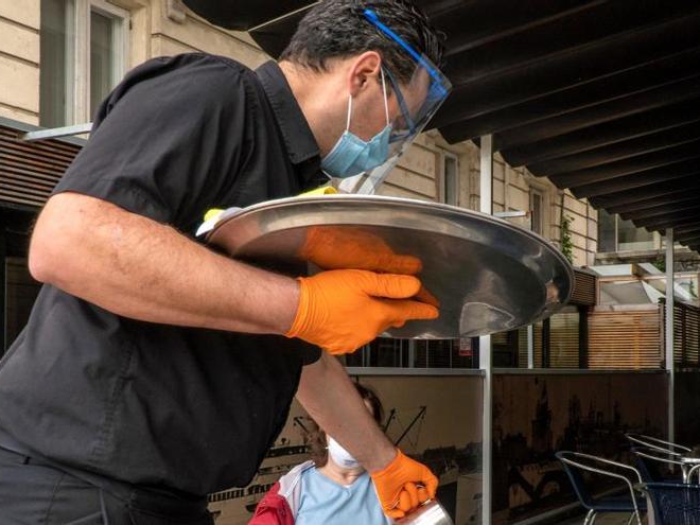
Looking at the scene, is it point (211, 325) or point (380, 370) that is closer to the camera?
point (211, 325)

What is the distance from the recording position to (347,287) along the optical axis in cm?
139

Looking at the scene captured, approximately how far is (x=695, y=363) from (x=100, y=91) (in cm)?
918

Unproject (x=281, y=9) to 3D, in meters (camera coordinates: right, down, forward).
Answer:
(-0.36, -1.32, 4.78)

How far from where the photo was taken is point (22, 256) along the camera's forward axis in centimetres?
707

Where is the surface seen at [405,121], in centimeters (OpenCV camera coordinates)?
(11, -28, 178)

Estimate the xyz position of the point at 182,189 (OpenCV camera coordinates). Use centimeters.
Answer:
(-24, -10, 131)

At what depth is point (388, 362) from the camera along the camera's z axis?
33.4ft

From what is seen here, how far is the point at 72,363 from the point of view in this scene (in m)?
1.29

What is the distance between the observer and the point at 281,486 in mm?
4136

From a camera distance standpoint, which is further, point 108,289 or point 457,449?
point 457,449

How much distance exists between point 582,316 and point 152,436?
1226 cm

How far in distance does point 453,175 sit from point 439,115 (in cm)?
1206

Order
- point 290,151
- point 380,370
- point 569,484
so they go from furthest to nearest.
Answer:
1. point 569,484
2. point 380,370
3. point 290,151

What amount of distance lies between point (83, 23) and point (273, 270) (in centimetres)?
1044

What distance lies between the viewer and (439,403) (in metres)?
6.57

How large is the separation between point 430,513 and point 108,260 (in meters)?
1.21

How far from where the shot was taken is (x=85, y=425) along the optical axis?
1.28m

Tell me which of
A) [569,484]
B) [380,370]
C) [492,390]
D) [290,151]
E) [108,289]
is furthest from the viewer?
[569,484]

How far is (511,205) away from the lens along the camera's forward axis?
2033 centimetres

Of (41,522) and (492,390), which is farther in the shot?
(492,390)

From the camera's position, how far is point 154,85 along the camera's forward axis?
134cm

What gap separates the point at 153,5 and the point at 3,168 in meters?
5.88
